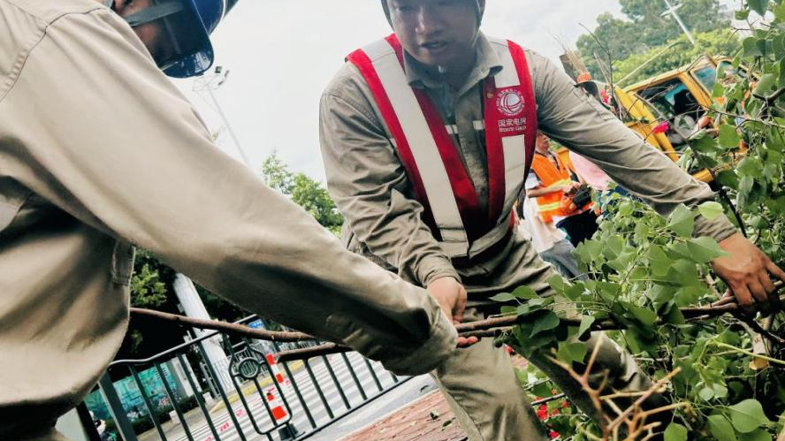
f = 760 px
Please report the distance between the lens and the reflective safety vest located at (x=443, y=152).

The reflective safety vest located at (x=443, y=152) sits about 68 inches away.

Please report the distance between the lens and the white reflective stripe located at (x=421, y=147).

The white reflective stripe located at (x=421, y=147) sits about 68 inches away.

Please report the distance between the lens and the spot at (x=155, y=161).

The spot at (x=155, y=161) sits about 37 inches away.

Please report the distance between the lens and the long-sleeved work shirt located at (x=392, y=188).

The long-sleeved work shirt located at (x=392, y=188) sits about 66 inches away.

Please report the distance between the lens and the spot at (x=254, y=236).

The spot at (x=254, y=236) sits about 37 inches away.

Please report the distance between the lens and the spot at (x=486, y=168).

The spot at (x=486, y=168) sits about 71 inches away.

